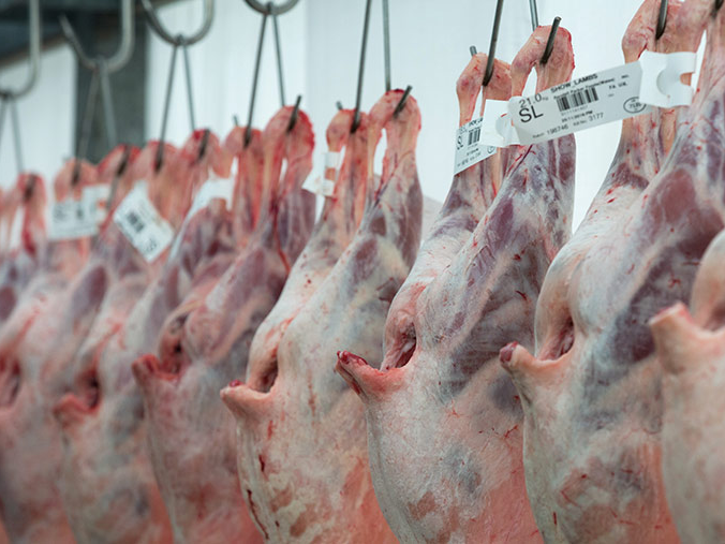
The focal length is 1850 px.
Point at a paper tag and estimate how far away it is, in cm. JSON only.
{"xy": [578, 104], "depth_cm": 162.1}
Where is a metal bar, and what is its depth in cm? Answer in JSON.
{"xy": [255, 77], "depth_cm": 208.6}
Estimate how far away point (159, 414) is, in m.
1.946
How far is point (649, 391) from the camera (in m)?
1.511
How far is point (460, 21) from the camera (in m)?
2.161
